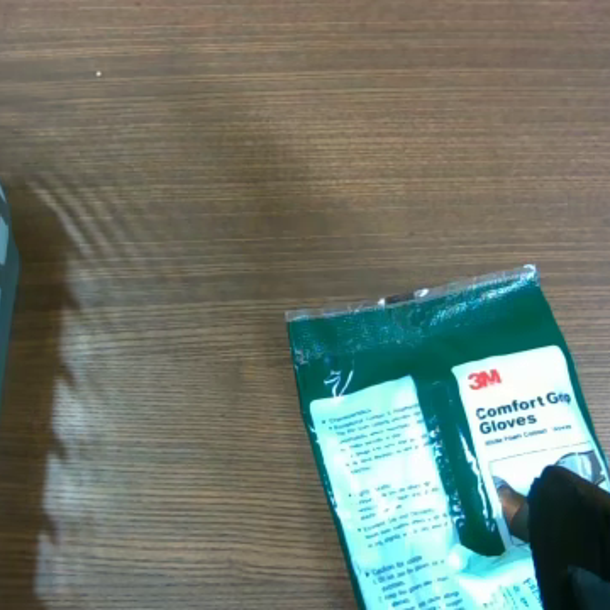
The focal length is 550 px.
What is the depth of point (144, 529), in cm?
25.9
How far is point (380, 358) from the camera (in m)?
0.268
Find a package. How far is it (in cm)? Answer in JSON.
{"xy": [443, 400], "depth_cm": 26.0}
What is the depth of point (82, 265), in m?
0.295
